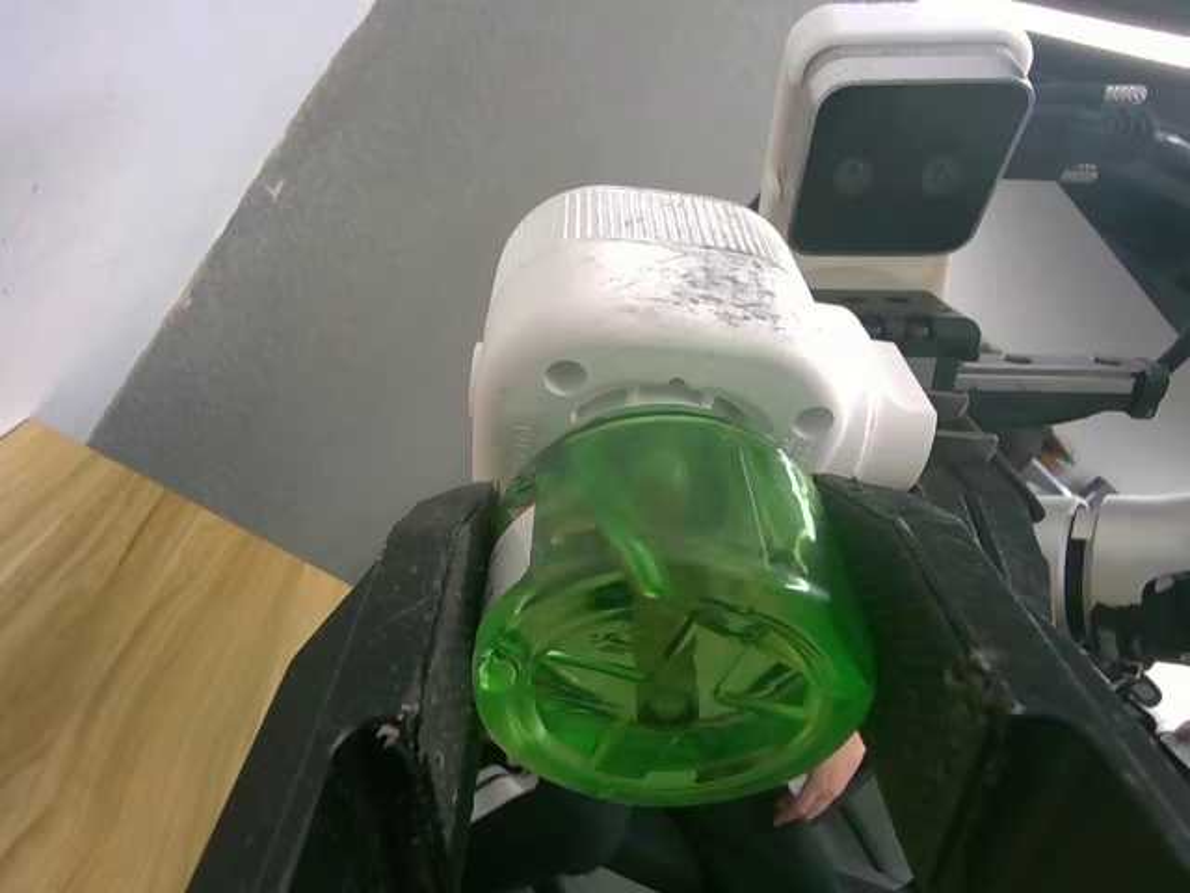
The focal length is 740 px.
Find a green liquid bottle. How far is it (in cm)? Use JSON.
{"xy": [670, 633], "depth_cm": 7.3}
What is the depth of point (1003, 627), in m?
0.062
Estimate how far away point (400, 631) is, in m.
0.065
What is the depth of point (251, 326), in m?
0.618
